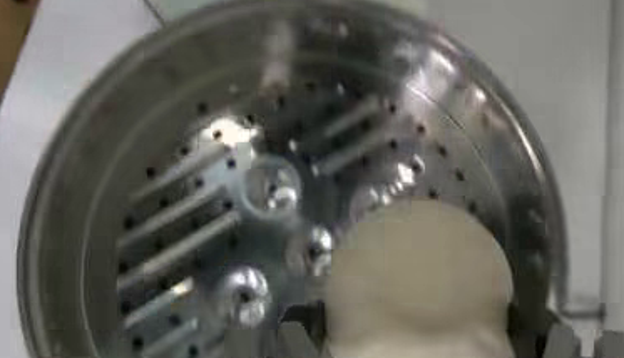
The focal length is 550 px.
From where the picture was taken, the perforated steamer floor at column 209, row 211 is about 37.6 centimetres away.
The depth at the surface at column 317, row 263 is 36.9 centimetres.
In this image, the depth of the surface at column 492, row 39 is roughly 59.2 centimetres.
The depth at the surface at column 27, row 82 is 54.8 centimetres.
Seen from the camera, the surface at column 146, row 325 lies at a depth of 35.6 centimetres.
The distance from the camera to the surface at column 127, row 24 is 56.9 centimetres.
